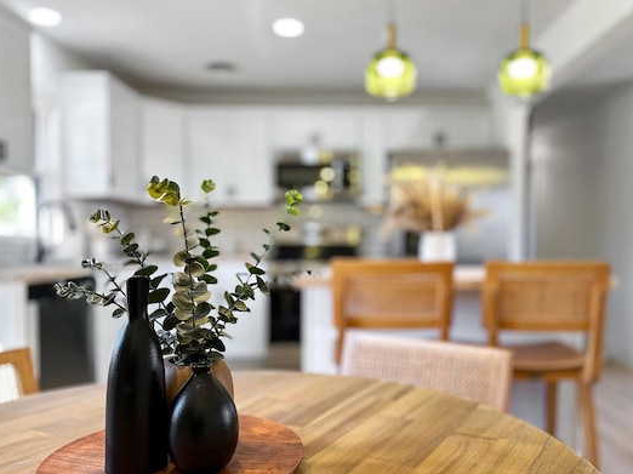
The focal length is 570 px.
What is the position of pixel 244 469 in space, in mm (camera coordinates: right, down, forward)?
(-92, 298, 721)

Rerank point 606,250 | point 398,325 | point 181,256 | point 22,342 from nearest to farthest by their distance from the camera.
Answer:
point 181,256, point 398,325, point 22,342, point 606,250

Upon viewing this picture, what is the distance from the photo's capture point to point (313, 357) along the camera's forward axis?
7.93ft

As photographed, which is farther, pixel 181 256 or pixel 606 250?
pixel 606 250

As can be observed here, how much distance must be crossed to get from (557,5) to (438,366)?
116 inches

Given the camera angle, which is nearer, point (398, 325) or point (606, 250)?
point (398, 325)

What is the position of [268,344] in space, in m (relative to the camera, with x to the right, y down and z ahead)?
(-0.39, 0.88, 4.59)

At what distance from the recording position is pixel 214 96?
5.47m

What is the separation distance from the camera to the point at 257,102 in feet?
18.0

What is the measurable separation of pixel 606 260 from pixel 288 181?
2.90 metres

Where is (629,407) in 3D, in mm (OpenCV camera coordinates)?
(1879, 1025, 3284)

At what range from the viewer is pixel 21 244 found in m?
3.62

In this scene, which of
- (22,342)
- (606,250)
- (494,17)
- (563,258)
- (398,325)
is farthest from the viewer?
(563,258)

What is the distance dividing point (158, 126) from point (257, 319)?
6.09 feet

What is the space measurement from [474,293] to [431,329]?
39cm

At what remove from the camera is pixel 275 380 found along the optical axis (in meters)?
1.23

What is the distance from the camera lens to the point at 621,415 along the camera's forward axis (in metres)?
3.14

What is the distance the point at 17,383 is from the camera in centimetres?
125

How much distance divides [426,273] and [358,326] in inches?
12.2

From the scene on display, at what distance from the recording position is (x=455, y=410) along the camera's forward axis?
99 cm

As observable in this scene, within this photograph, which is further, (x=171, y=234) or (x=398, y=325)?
(x=171, y=234)

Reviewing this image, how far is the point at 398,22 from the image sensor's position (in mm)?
3699

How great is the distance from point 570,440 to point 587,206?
3671 mm
